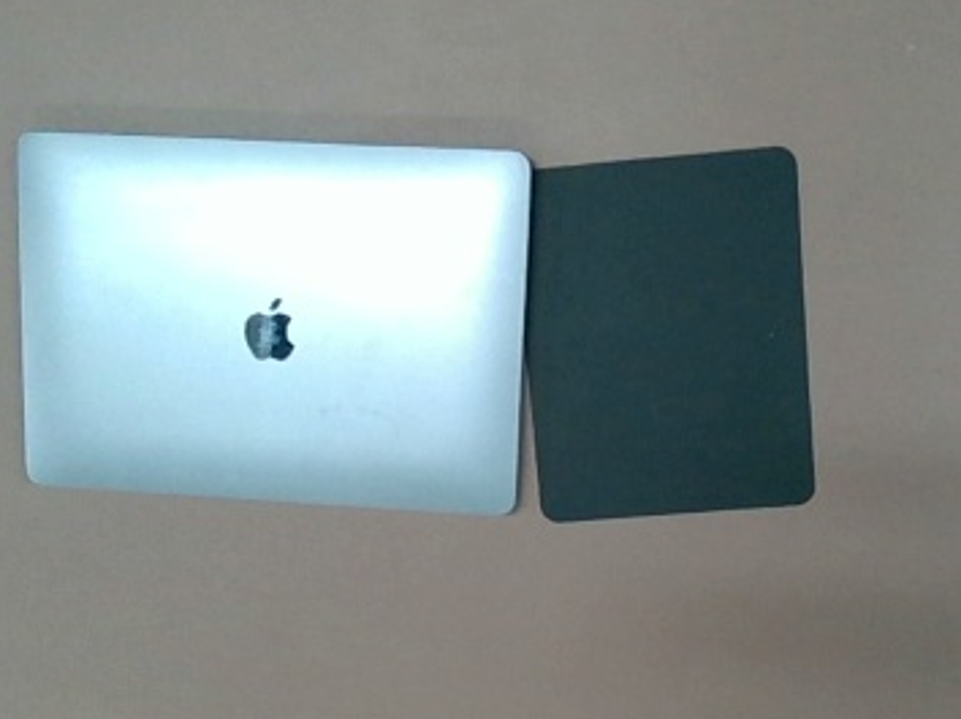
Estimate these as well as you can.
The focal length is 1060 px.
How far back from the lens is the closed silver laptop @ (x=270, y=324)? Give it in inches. Roughly 24.5 inches.
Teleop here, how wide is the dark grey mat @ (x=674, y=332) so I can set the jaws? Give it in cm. Maybe 16.1 centimetres.
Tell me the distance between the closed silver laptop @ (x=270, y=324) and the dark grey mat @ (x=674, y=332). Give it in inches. Roughly 9.4 inches.
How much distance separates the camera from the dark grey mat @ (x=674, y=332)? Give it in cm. It's roughly 61.5 centimetres from the lens.
